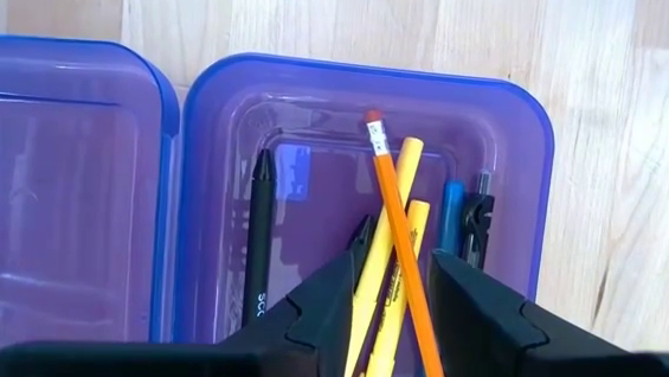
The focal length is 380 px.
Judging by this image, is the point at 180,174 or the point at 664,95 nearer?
the point at 180,174

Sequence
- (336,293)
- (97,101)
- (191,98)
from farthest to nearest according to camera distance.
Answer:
(97,101) > (191,98) > (336,293)

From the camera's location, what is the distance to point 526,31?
0.18 m

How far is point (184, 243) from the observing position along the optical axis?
0.17m

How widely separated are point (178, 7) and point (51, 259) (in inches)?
4.97

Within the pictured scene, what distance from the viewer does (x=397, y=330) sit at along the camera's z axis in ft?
0.57

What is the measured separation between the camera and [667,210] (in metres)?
0.19

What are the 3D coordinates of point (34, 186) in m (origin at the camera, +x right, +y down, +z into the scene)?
(-0.133, -0.001, 0.172)

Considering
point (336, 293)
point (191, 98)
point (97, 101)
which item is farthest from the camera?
point (97, 101)

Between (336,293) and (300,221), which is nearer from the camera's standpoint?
(336,293)

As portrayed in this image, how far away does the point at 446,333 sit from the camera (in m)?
0.09

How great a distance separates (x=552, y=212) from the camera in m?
0.18

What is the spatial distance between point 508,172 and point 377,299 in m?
0.09

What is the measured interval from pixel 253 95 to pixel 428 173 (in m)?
0.09

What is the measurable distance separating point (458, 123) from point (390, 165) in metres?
0.04

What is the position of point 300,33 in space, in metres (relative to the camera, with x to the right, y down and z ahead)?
(-0.015, -0.070, 0.176)

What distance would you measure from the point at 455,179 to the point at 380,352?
87mm

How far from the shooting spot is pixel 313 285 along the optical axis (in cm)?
8.1

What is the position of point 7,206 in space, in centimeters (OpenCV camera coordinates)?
(-14.5, 0.8, 17.2)

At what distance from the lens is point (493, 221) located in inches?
7.15

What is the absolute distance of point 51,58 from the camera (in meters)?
0.16

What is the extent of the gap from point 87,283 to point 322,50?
0.495 ft

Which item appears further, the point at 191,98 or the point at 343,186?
the point at 343,186
